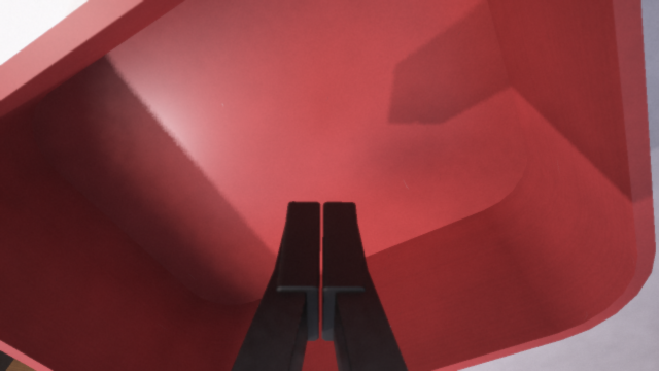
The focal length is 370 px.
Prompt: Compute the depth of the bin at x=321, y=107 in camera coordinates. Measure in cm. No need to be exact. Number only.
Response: 15

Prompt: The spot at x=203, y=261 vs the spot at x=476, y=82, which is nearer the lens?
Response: spot at x=476, y=82

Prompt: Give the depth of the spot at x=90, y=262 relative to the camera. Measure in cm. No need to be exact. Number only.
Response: 16

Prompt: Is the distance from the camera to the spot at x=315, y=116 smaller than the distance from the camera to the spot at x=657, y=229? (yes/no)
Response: yes

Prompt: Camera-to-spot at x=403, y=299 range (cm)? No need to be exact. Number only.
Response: 17

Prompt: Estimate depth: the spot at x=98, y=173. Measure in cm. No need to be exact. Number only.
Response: 17

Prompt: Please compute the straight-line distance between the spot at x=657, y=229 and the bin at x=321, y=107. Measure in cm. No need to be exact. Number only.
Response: 19

